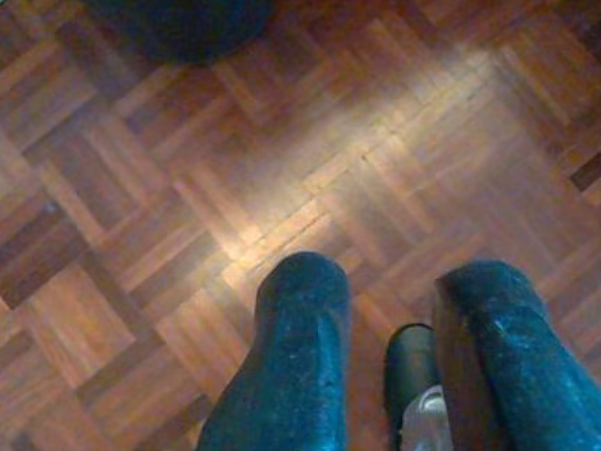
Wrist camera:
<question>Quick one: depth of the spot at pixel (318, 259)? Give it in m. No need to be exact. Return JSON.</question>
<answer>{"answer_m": 0.10}</answer>
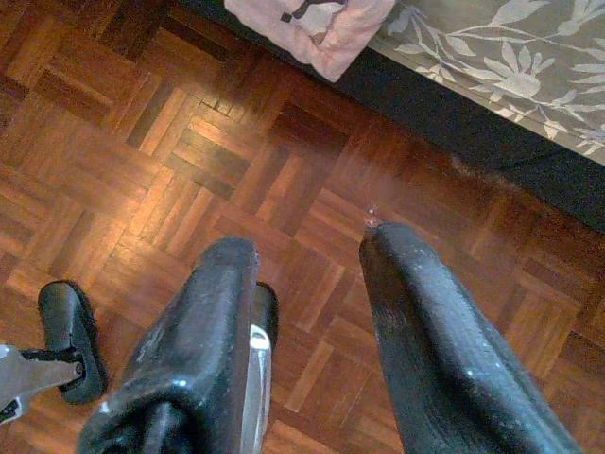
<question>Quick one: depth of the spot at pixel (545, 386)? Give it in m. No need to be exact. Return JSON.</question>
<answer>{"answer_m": 0.69}</answer>
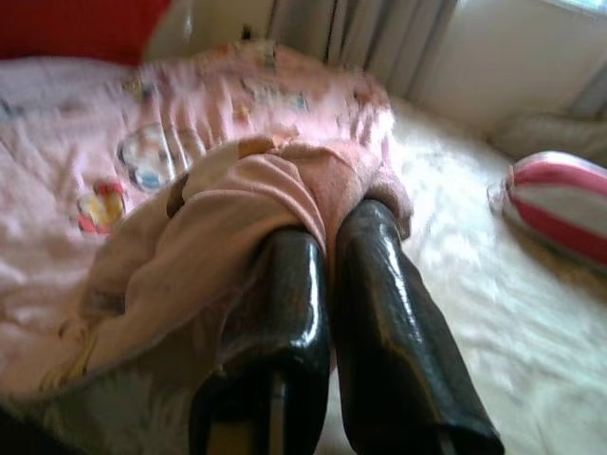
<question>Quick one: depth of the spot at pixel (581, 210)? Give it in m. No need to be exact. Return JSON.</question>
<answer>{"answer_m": 0.86}</answer>
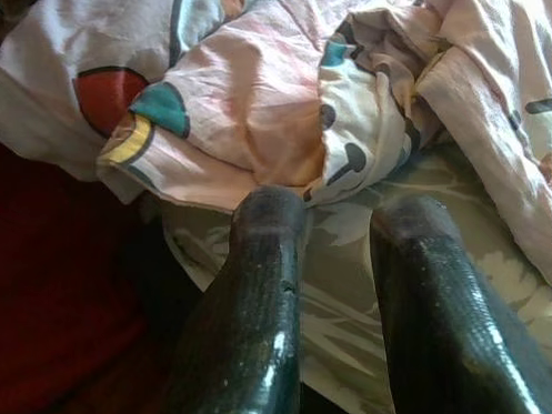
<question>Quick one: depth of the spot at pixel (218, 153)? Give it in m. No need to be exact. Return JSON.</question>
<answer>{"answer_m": 0.33}</answer>
